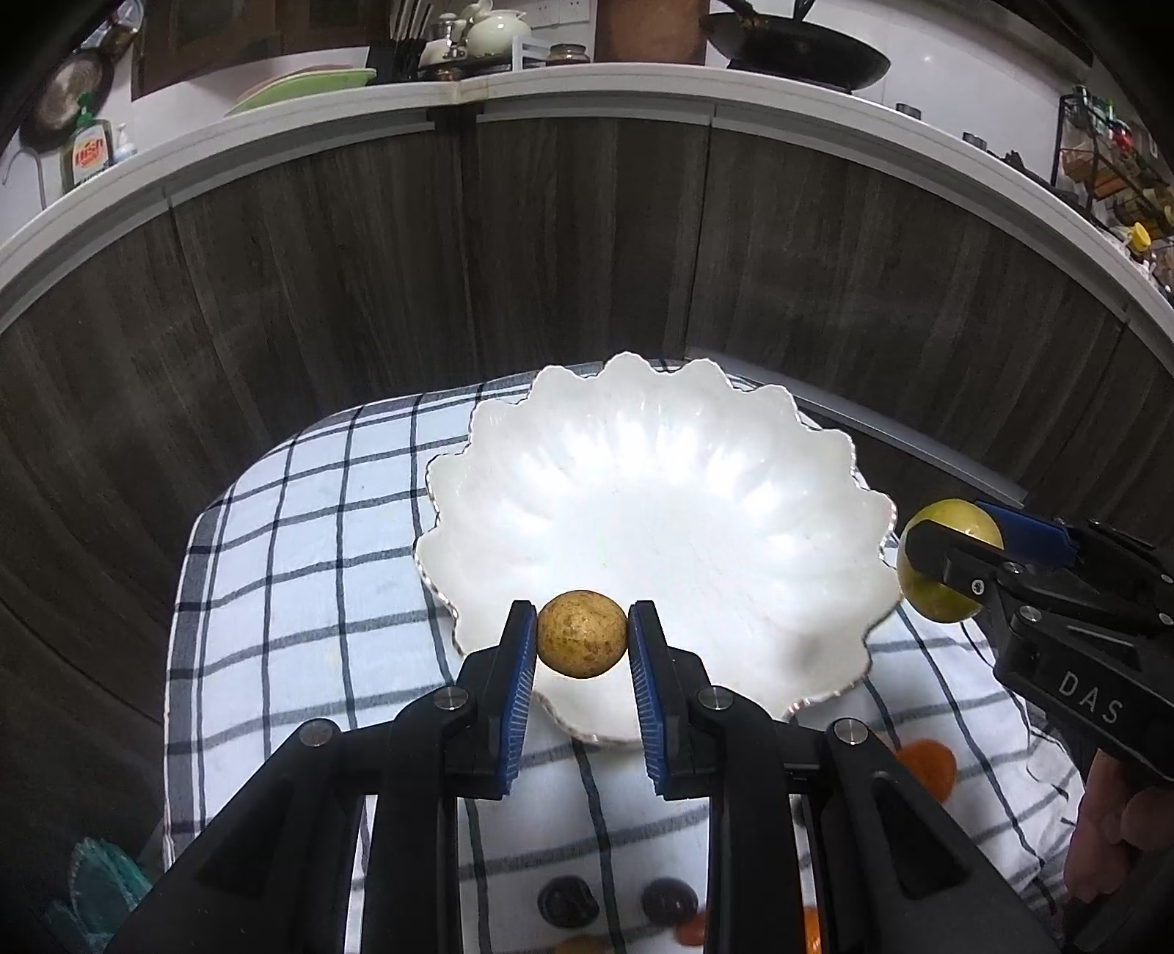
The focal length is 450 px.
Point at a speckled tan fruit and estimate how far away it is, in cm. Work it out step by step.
Position in the image: (580, 624)
Edges: (581, 590), (581, 678)
Span in the image = 678 - 590 = 88 px
Actual span: about 2.4 cm
Depth = focal length * actual span / span in the image = 450 * 2.4 / 88 = 12.3 cm
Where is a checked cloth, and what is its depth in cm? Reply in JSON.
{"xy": [303, 604], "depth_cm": 25.7}
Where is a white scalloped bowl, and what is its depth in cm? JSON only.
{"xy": [687, 492], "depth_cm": 33.2}
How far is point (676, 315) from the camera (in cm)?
57.4
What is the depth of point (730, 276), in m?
0.50
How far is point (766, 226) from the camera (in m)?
0.43
